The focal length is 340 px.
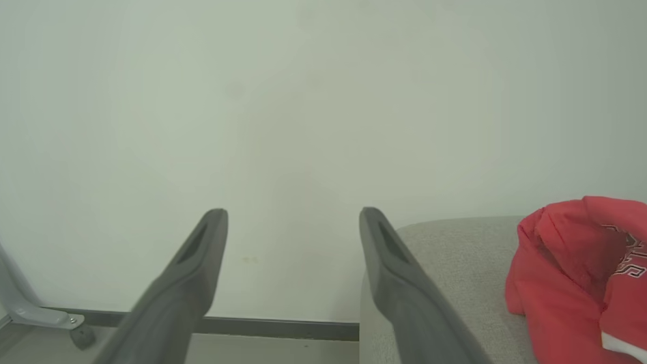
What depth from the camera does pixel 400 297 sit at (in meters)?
0.082

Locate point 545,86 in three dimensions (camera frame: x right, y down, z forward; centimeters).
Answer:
(31.1, -13.4, 49.0)

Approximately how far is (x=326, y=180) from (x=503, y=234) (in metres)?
0.280

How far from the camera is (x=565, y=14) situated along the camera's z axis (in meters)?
0.453

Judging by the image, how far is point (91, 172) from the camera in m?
0.642

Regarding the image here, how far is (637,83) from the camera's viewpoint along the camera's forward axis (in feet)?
1.544

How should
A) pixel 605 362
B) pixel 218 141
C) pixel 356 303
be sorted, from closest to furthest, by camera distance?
pixel 605 362 → pixel 218 141 → pixel 356 303

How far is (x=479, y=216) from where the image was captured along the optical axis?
57.5 cm

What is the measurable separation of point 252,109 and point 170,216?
288mm

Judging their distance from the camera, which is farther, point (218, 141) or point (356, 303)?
point (356, 303)

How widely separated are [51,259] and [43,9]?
0.547 m

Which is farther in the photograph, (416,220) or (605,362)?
(416,220)

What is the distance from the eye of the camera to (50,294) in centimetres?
79.6

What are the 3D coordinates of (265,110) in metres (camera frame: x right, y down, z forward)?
(-0.094, -0.115, 0.555)

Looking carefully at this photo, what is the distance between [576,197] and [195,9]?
655mm

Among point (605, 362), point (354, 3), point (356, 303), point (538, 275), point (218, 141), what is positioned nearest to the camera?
point (605, 362)

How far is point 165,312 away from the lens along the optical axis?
71mm

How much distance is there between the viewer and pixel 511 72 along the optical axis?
49.0cm

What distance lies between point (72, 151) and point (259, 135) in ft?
1.268

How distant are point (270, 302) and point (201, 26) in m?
0.538

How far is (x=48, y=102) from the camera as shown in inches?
23.48

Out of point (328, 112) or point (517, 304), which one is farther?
point (328, 112)

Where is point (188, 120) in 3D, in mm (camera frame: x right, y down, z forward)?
(-231, -106, 577)
